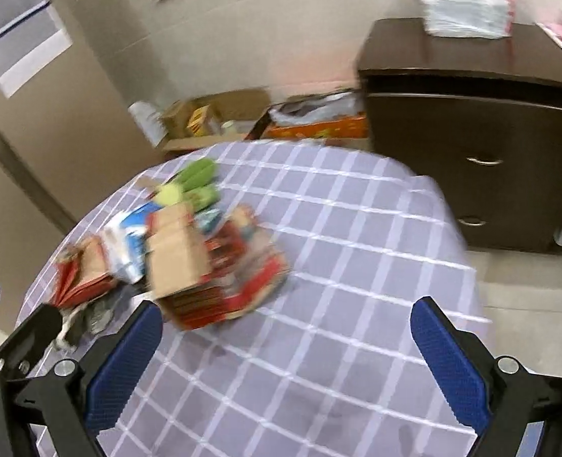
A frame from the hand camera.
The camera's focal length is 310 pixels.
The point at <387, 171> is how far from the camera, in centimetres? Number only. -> 28.7
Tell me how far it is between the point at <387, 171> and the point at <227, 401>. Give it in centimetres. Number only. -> 24.4
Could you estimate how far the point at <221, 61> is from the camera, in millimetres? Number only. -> 1149
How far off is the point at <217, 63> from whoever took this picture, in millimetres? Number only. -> 1162
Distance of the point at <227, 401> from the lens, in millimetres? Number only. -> 199
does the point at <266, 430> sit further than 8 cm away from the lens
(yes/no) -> yes
